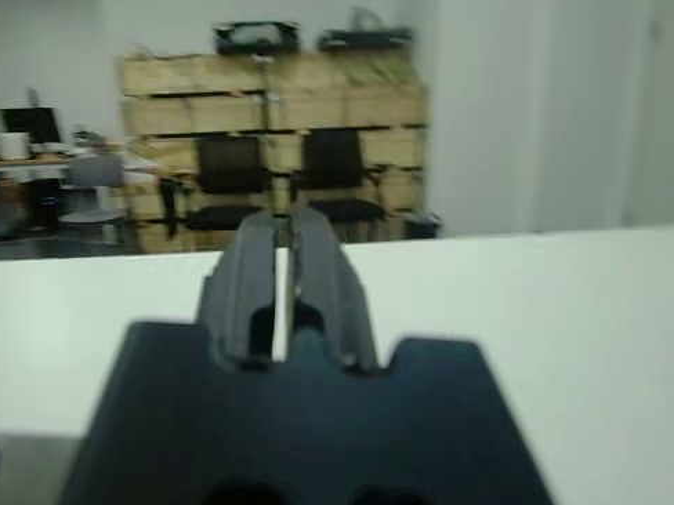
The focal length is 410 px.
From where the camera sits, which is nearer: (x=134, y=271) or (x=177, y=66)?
(x=134, y=271)

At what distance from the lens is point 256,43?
2580 mm

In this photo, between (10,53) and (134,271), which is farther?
(10,53)

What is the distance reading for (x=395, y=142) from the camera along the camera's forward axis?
2.660 m

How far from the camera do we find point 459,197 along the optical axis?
269.9cm

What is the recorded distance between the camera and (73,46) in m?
3.174

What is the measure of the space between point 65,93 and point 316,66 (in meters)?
2.311

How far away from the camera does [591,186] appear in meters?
2.709

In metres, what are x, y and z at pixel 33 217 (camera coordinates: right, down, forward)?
(-2.498, -0.294, 3.055)

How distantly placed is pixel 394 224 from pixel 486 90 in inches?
36.95

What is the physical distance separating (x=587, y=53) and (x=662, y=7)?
1.325 ft

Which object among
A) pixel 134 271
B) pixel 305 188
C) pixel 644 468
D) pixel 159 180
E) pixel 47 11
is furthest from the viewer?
pixel 47 11

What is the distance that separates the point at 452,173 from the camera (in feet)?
8.702

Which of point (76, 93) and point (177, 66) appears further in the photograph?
point (76, 93)

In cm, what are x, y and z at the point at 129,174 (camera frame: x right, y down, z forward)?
(-130.3, -49.4, 241.2)

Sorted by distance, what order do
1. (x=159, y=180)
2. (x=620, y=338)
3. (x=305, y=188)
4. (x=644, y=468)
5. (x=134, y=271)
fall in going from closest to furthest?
(x=644, y=468)
(x=620, y=338)
(x=134, y=271)
(x=159, y=180)
(x=305, y=188)

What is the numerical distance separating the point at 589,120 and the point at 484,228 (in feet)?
2.691

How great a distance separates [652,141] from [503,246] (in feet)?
8.121

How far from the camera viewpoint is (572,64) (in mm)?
2491

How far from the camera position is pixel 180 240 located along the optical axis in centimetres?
260.7

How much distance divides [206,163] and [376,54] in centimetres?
129.6

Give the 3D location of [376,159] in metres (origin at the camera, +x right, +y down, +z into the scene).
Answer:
(0.247, -0.599, 2.683)

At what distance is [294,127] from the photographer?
2.582m
